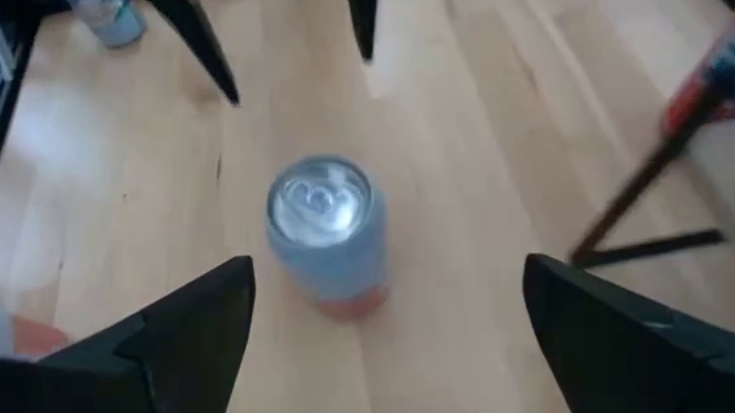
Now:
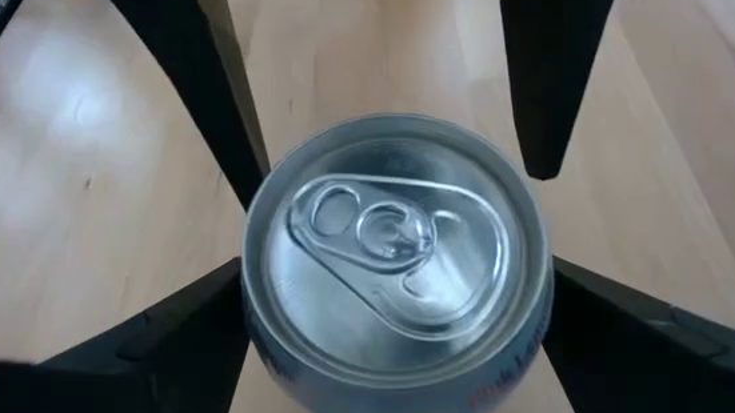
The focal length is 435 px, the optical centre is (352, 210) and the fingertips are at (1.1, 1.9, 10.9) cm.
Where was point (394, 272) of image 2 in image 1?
[321, 214]
